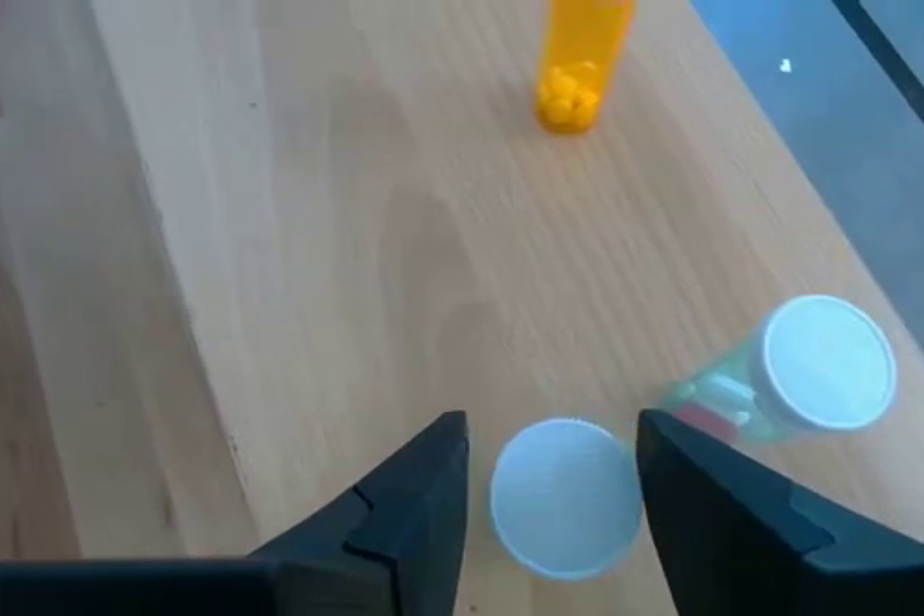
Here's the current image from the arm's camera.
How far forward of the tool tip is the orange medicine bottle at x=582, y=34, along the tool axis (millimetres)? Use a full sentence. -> The approach-axis offset between the TCP and the orange medicine bottle at x=582, y=34 is 90 mm.
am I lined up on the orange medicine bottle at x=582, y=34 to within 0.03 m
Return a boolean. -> False
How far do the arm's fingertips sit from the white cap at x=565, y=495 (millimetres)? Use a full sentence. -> Measured at the fingertips, my distance to the white cap at x=565, y=495 is 15 mm.
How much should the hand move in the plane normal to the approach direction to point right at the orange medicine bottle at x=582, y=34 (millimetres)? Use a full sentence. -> The alignment correction needed for the orange medicine bottle at x=582, y=34 in the end effector's frame is 11 mm to the right and 75 mm up.
